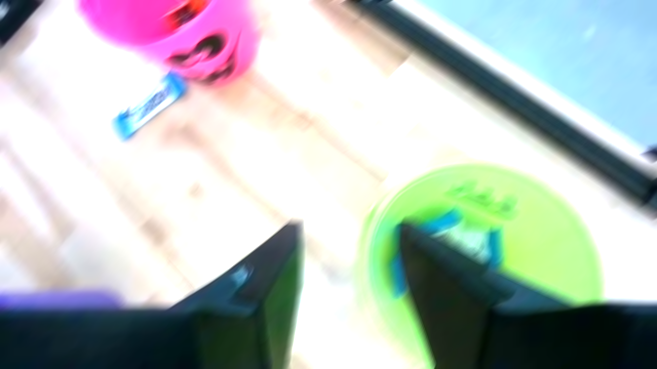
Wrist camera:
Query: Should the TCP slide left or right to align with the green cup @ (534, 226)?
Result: I'm going with right.
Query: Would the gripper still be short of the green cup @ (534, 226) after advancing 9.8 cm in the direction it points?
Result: Yes
